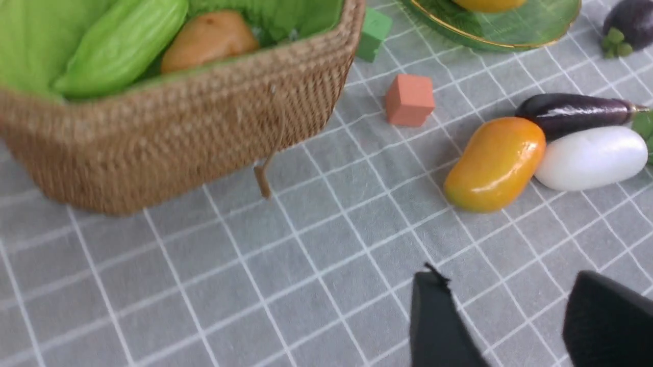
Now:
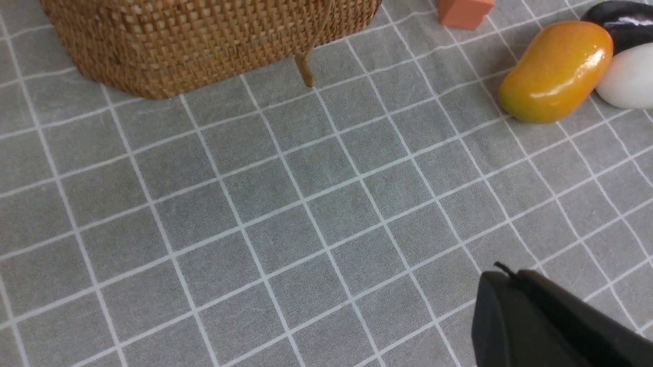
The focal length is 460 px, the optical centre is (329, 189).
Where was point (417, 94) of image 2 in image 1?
[370, 190]
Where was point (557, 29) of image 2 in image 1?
[492, 127]
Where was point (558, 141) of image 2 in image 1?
[503, 226]
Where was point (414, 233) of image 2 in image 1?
[372, 328]
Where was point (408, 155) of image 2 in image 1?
[364, 249]
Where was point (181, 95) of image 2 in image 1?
[145, 209]
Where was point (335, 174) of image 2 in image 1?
[295, 273]
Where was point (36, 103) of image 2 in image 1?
[3, 225]
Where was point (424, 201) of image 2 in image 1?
[380, 293]
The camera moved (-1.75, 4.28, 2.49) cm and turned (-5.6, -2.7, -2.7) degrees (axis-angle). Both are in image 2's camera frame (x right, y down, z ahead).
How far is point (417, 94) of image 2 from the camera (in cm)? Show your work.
Same point in image 1: (370, 190)
Lens distortion: small
With the camera's turn undone = (370, 190) rotated by (5.6, 2.7, 2.7) degrees = (393, 147)
Shift in y = 147 - 94 = 53 px
Pixels from centre = 147 - 189 = -42 px
Depth = (focal length × move down - pixels from centre × move ahead) / shift = (460 × 4.28 - (-42) × 2.49) / 53 = (1968.8 - (-104.58)) / 53 = 2073.38 / 53 = 39.1 cm
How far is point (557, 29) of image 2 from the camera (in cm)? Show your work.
Same point in image 1: (492, 127)
Lens distortion: small
With the camera's turn undone = (492, 127) rotated by (5.6, 2.7, 2.7) degrees = (524, 88)
Shift in y = 88 - 29 = 59 px
Pixels from centre = 88 - 189 = -101 px
Depth = (focal length × move down - pixels from centre × move ahead) / shift = (460 × 4.28 - (-101) × 2.49) / 59 = (1968.8 - (-251.49)) / 59 = 2220.29 / 59 = 37.6 cm
